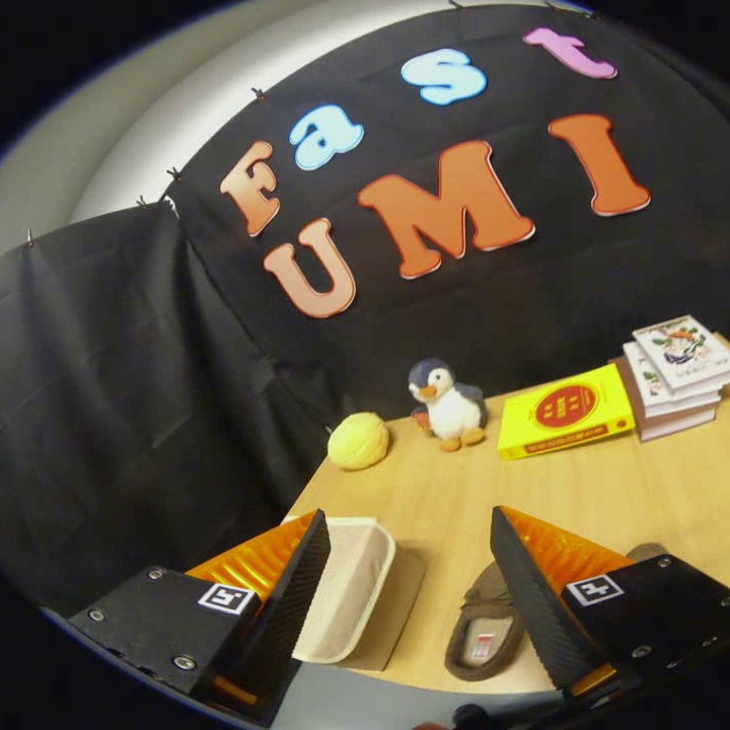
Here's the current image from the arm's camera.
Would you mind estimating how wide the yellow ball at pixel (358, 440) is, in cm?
15.7 centimetres.

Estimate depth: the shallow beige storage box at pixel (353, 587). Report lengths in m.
0.320 metres.

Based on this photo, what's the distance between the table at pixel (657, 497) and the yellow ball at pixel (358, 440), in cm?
67.1 centimetres.

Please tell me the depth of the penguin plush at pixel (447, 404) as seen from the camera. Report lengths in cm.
74.9 centimetres.

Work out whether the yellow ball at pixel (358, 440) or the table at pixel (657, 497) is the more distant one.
The yellow ball.

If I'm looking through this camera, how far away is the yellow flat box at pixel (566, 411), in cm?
59.6 centimetres.

